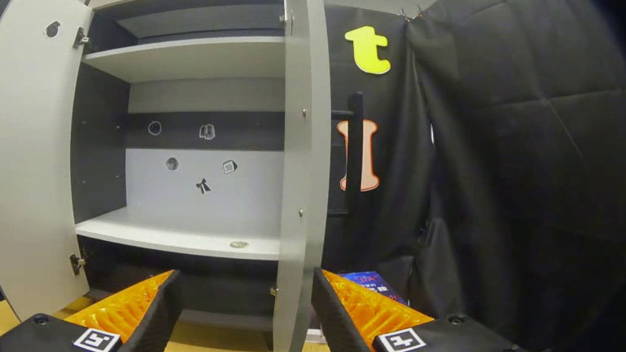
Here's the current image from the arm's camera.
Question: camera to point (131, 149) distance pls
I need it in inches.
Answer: 25.7 inches

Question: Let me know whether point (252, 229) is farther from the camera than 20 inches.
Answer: yep

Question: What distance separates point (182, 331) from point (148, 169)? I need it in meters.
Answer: 0.537 meters

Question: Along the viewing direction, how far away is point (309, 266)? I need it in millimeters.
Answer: 203 millimeters

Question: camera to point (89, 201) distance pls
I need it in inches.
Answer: 17.9 inches

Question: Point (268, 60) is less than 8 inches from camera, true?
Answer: nope

